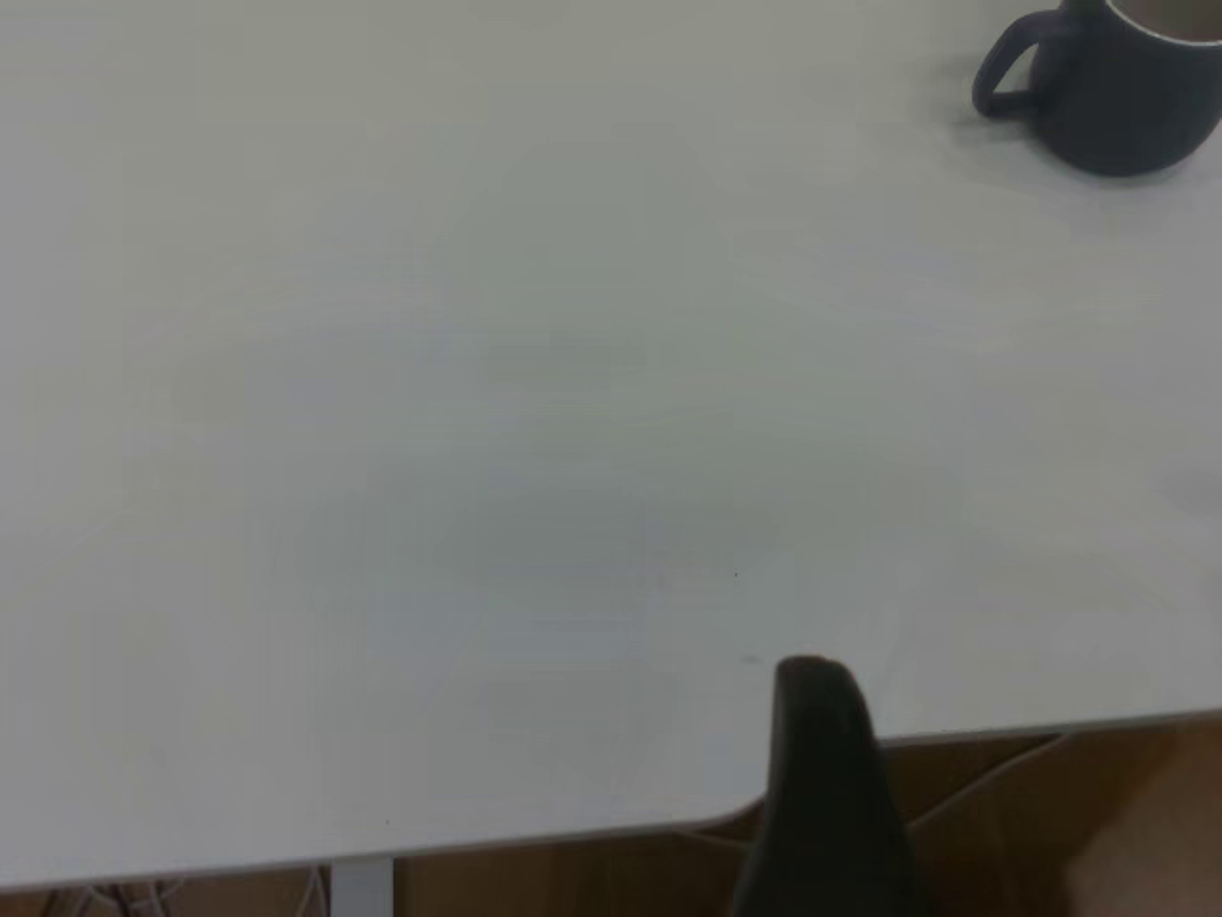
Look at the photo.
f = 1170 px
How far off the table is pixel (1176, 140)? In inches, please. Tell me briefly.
Its height is 1.0 in.
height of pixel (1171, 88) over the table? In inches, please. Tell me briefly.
It's 2.4 in up.
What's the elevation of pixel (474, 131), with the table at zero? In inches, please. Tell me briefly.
It's 0.0 in up.
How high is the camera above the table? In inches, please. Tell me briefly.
The camera is at 17.8 in.
